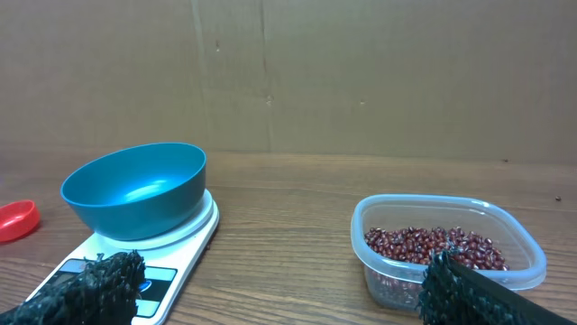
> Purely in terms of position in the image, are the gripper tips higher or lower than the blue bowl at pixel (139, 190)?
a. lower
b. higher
a
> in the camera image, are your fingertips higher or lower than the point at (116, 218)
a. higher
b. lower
b
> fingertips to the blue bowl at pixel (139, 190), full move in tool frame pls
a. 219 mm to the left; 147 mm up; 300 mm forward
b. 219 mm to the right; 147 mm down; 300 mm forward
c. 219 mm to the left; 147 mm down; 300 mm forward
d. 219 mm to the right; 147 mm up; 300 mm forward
c
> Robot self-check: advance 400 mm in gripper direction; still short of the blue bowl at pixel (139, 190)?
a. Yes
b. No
b
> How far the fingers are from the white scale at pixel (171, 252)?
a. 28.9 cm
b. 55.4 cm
a
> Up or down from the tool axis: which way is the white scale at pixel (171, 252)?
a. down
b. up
a
